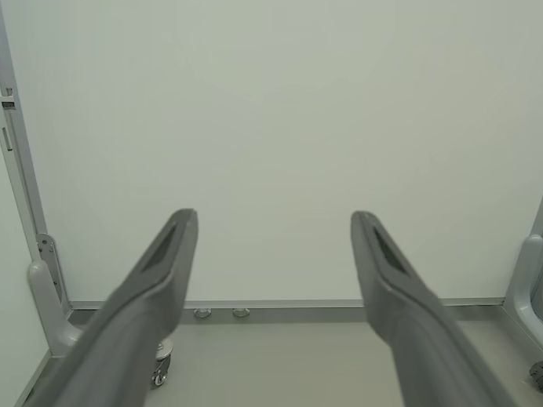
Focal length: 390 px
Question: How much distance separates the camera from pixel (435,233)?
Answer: It's about 0.737 metres away.

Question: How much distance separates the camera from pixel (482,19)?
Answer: It's about 0.586 metres away.

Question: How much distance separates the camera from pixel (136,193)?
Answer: It's about 0.656 metres away.

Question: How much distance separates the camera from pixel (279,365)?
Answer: It's about 0.720 metres away.

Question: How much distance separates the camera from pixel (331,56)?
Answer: It's about 0.592 metres away.

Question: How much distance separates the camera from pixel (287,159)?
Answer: It's about 0.654 metres away.

